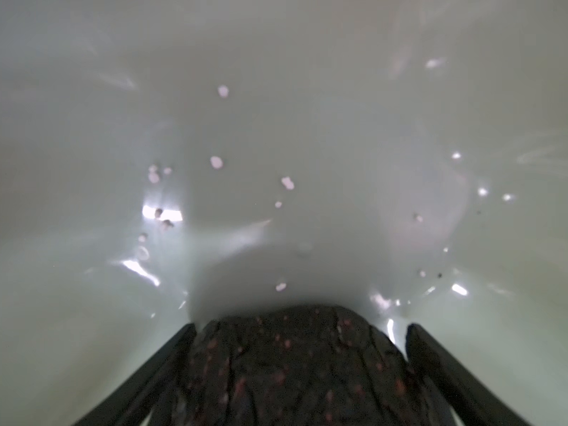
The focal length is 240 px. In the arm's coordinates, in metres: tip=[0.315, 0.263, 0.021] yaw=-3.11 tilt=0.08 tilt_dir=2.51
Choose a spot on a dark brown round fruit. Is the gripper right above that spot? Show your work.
Dark brown round fruit: at (292, 368)
Where the gripper would land: (296, 323)
Gap right in the picture ≈ -0.002 m
Gap up in the picture ≈ 0.016 m (measured parallel to the ground, though from here the point appears below the landing spot)
Picture right, in the arm's axes = (cos(yaw), sin(yaw)) = (cos(-3.11), sin(-3.11)) = (-1.000, -0.032)
Picture up, in the arm's axes = (-sin(yaw), cos(yaw)) = (0.032, -1.000)
Move = gap right * picture right + gap up * picture up = -0.002 * (-1.000, -0.032) + 0.016 * (0.032, -1.000) = (0.003, -0.016) m
Goal = tip + move = (0.315, 0.263) + (0.003, -0.016) = (0.318, 0.247) m
Distance to move = sqrt(0.003^2 + (-0.016)^2) = 0.016 m
Lined up (within 0.02 m)? 0.016 < 0.02, so yes
